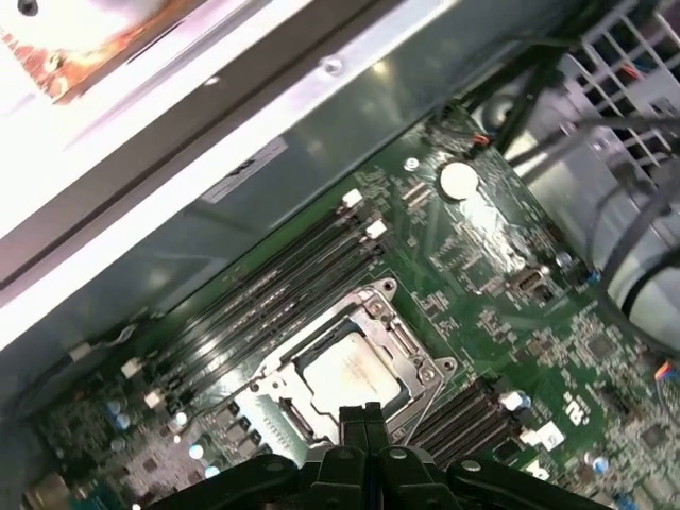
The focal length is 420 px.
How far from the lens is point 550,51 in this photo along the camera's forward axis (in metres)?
0.240

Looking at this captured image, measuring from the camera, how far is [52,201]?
8.8 centimetres

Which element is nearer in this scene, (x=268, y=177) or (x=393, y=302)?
(x=268, y=177)

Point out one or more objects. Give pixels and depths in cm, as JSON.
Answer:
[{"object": "green board", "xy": [511, 276], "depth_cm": 23.6}]

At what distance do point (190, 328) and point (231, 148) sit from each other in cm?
17.1

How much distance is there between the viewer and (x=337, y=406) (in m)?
0.227

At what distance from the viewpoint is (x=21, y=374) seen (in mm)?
164

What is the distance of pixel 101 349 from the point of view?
0.213m

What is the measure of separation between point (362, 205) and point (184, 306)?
0.374ft

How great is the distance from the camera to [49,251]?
0.289 ft

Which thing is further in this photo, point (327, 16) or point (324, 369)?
point (324, 369)

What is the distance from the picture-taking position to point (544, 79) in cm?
24.4

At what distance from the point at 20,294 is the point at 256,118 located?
63 millimetres

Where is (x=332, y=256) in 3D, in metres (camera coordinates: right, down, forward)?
(-0.003, -0.002, 0.234)

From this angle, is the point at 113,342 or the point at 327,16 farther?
the point at 113,342

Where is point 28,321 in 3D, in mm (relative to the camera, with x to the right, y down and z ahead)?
(-66, 13, 89)

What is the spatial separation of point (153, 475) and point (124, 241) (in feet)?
0.665

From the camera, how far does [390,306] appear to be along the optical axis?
0.232 metres
